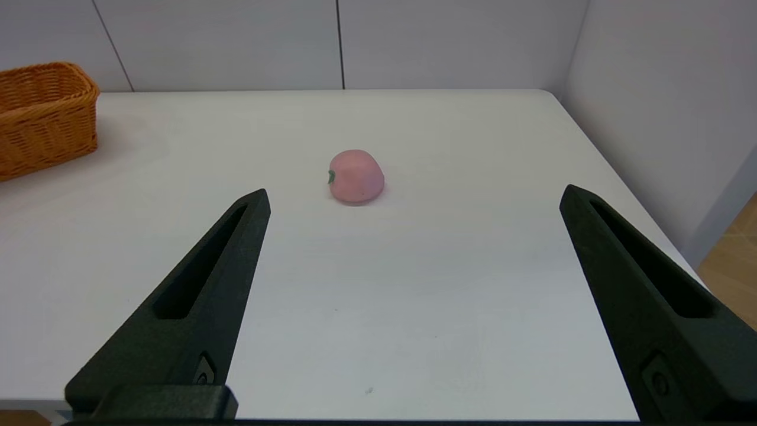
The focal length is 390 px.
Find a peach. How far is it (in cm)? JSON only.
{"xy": [356, 176], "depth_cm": 42.7}
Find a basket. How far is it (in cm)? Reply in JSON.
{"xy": [45, 115], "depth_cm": 46.6}
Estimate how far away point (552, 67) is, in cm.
62.2
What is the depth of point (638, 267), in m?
0.086
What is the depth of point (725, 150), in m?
0.360
